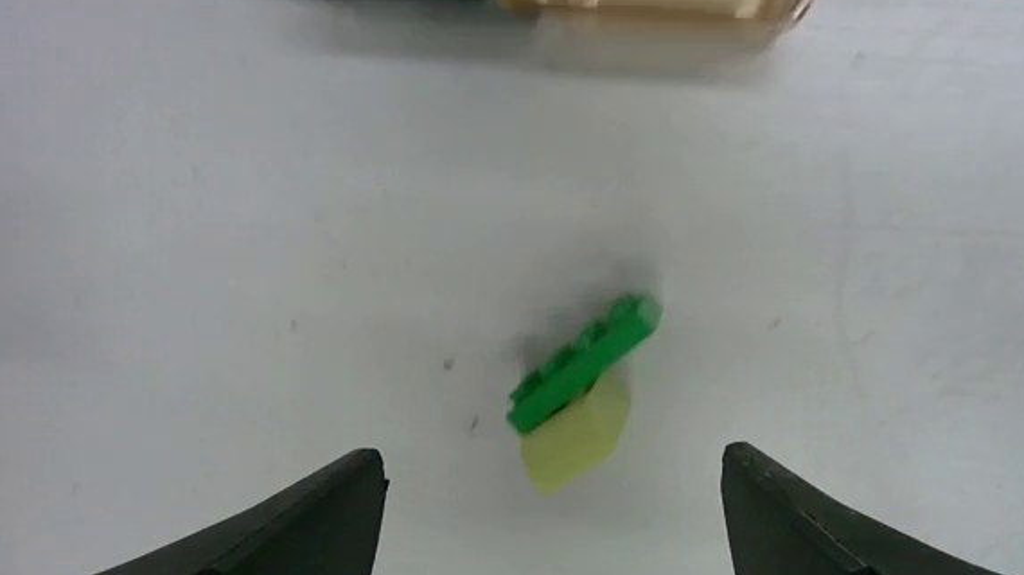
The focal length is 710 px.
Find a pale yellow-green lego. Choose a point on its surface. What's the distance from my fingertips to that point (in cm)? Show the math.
Where the fingertips would meet: pixel (551, 460), depth ≈ 14.9 cm
Pale yellow-green lego: pixel (579, 435), depth ≈ 24.2 cm
Ahead = object depth − fingertip depth = 24.2 − 14.9 = 9.3 cm
Right of the fingertips ≈ 0.6 cm
Down from the fingertips ≈ 0.4 cm
Distance = √(ahead² + right² + down²) = √(9.3² + 0.6² + 0.4²) = 9.3 cm
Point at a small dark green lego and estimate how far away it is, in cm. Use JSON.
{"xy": [631, 322], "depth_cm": 23.8}
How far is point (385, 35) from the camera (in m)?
0.26
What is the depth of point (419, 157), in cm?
26.7
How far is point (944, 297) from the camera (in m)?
0.24
